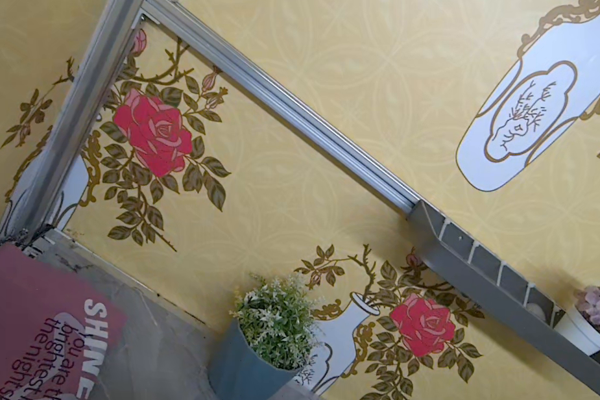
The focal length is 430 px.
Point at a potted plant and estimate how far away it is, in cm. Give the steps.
Location: (268, 340)
Edge pixels: (229, 328), (308, 359)
Size in pixels = √((308 − 229)² + (359 − 328)²) = 85 px
Physical size ≈ 13.1 cm
Depth = focal length × physical size ÷ size in pixels = 430 × 13.1 ÷ 85 = 66.3 cm
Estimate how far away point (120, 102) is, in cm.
66.7
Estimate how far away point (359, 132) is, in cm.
66.4
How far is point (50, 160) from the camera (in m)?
0.670
